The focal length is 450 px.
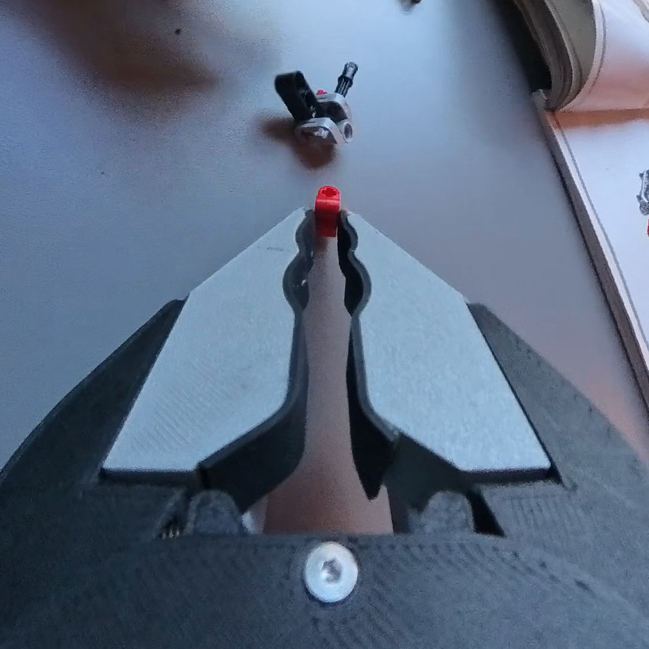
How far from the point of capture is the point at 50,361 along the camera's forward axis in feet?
0.393

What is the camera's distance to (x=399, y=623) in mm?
51

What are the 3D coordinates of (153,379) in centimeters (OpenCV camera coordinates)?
(-2.9, 0.8, 8.0)

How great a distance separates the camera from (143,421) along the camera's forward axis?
74 millimetres

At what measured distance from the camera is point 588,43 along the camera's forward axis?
0.189m

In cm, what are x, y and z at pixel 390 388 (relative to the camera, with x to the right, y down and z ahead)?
(1.1, 1.0, 7.9)

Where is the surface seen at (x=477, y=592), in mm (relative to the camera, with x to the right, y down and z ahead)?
(16, 27, 53)

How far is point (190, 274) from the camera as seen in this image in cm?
13.7

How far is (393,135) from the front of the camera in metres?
0.176

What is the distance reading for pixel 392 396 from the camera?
3.04 inches

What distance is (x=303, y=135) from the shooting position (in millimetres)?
155

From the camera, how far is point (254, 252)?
110 mm
